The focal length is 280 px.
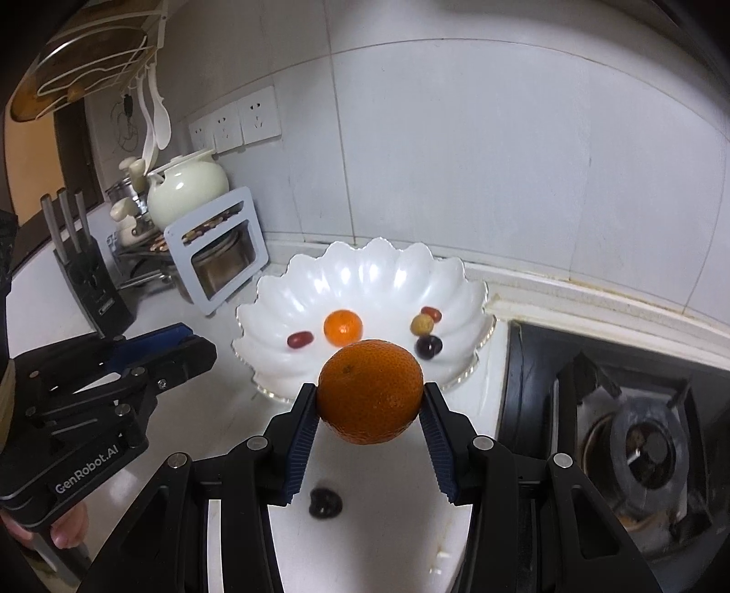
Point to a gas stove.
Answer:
[639,438]

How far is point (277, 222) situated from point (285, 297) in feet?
0.679

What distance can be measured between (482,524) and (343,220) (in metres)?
0.440

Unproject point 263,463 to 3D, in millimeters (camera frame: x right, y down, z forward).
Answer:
(-31, 44, 70)

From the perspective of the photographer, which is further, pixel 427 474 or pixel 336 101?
pixel 336 101

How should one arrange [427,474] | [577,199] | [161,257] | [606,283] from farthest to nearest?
1. [161,257]
2. [606,283]
3. [577,199]
4. [427,474]

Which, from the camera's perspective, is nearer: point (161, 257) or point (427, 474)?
point (427, 474)

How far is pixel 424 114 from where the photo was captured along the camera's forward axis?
0.281 metres

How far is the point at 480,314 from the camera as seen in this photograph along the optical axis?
28.5 cm

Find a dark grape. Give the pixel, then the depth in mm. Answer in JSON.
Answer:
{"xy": [428, 346], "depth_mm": 292}

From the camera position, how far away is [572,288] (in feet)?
1.052

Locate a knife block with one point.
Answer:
(87,273)

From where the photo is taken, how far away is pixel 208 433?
0.834ft

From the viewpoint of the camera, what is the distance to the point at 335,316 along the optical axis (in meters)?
0.321

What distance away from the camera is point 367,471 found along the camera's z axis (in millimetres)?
220

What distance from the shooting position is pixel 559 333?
0.311 metres

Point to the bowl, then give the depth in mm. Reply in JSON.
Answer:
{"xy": [466, 292], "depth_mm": 323}

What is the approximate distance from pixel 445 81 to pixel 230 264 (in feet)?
1.446

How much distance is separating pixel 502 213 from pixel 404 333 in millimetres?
205

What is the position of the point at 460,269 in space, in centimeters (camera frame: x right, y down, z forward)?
(11.5, -5.5, 33.9)

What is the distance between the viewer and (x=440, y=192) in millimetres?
343
